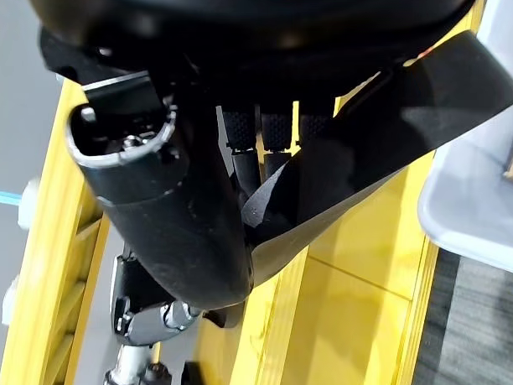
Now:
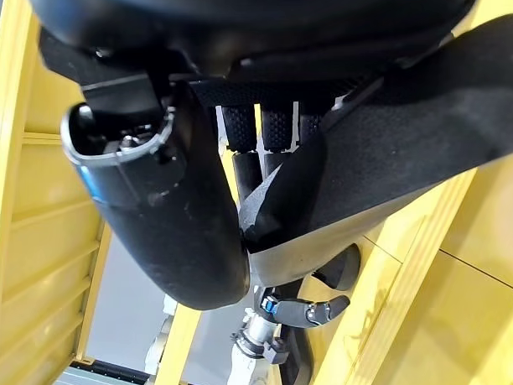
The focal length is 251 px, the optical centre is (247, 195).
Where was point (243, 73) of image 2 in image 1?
on the gripper
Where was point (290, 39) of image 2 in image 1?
on the gripper
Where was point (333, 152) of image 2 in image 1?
moved
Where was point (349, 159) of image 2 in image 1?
moved
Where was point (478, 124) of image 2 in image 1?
moved
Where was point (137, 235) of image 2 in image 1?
on the gripper
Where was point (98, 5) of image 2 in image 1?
on the gripper
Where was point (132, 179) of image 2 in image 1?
on the gripper
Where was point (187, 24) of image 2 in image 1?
on the gripper
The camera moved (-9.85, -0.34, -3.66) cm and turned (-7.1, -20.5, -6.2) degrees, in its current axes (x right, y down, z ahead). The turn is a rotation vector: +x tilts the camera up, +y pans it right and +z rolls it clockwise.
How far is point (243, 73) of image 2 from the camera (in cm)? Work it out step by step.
Same point in image 1: it moves with the camera, so can't triangulate
Depth by eye ≈ 6.0 cm
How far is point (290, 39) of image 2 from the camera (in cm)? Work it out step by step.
Same point in image 1: it moves with the camera, so can't triangulate
Depth by eye ≈ 5.3 cm
